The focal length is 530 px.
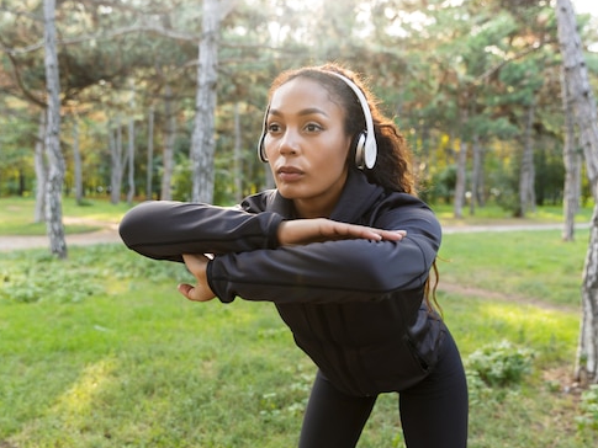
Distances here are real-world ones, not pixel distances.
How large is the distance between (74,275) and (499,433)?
8049 millimetres

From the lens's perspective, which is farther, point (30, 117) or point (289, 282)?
point (30, 117)

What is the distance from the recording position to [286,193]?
70.7 inches

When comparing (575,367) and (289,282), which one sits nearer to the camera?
(289,282)

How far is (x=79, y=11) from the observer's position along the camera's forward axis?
501 inches

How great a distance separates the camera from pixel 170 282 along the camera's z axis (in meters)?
9.62

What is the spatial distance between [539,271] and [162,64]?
11519 mm

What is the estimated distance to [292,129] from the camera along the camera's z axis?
1.76 meters

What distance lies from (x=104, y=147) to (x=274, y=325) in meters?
41.2

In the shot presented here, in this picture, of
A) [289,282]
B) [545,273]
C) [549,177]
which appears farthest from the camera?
[549,177]

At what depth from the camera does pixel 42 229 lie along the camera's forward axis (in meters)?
19.0

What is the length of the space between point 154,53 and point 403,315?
48.4 ft

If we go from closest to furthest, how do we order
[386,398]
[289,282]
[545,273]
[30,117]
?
[289,282]
[386,398]
[545,273]
[30,117]

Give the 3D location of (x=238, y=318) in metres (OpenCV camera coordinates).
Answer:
(-0.83, 1.30, 7.25)

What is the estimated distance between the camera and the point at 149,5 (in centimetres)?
1234

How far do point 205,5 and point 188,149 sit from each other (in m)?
31.8

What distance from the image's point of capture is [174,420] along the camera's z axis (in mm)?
4160

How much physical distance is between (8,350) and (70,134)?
28843 millimetres

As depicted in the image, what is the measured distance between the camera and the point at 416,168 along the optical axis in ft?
7.74

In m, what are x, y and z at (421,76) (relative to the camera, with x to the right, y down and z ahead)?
(3.03, -3.66, 13.06)

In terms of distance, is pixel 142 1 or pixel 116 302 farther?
pixel 142 1

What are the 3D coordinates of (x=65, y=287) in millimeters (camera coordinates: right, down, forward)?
(-3840, 1046, 8704)

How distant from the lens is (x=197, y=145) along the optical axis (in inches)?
430
